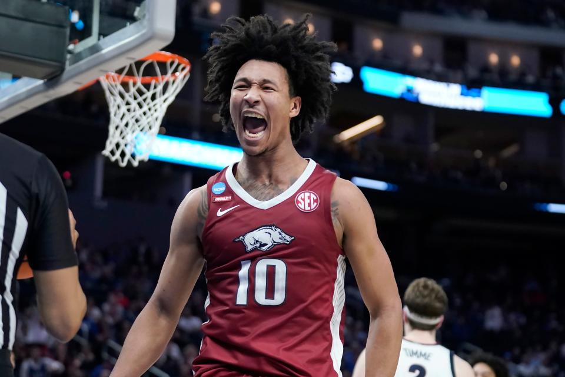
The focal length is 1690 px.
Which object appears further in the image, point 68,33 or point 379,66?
point 379,66

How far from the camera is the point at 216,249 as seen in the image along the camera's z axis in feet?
22.2

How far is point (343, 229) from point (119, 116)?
737 centimetres

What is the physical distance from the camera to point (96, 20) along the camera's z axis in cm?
936

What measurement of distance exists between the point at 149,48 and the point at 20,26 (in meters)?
0.66

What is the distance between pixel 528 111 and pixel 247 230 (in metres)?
51.6

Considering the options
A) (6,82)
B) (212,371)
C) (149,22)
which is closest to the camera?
(212,371)

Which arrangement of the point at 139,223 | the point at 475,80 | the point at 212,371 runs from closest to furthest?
the point at 212,371 < the point at 139,223 < the point at 475,80

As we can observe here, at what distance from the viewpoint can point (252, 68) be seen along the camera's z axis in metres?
7.05

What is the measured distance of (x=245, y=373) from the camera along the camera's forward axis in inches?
252

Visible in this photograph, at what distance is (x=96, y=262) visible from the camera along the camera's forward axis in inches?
1355

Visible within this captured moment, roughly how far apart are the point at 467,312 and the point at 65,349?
23.2m

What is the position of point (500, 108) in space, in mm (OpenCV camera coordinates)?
(7336, -2683, 56844)

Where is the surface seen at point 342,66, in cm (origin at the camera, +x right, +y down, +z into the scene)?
(182, -367, 5097)

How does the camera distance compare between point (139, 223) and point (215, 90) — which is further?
point (139, 223)

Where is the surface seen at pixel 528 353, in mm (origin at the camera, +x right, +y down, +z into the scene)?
(5844, 3913, 40187)

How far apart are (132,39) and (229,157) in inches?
1437

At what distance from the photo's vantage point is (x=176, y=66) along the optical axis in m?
15.6

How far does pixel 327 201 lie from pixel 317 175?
27 centimetres

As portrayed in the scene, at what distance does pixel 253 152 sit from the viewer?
696cm

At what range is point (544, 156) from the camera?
6147 cm

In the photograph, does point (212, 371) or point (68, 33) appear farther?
point (68, 33)

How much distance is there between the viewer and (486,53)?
204 feet
